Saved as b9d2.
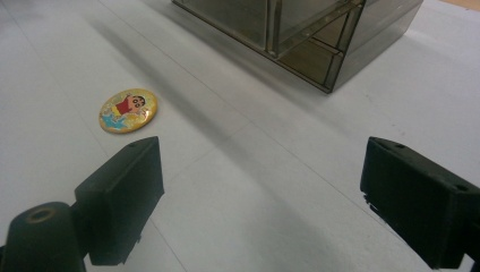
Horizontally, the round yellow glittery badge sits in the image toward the left.
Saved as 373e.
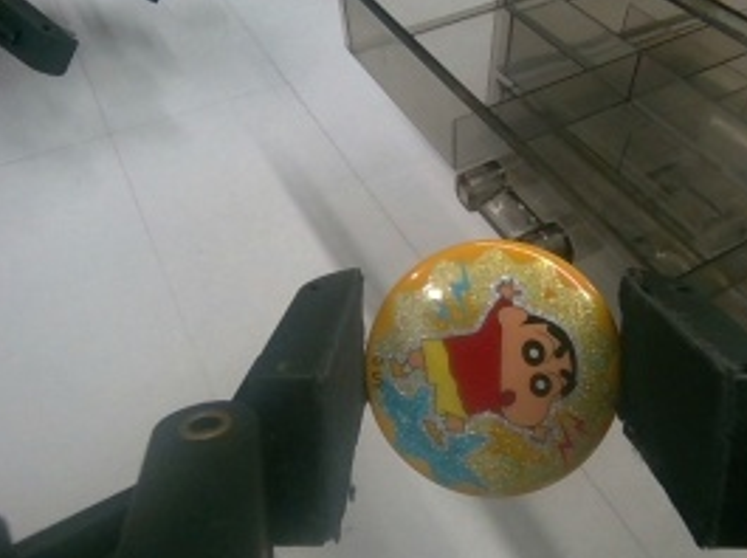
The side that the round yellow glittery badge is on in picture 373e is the right.
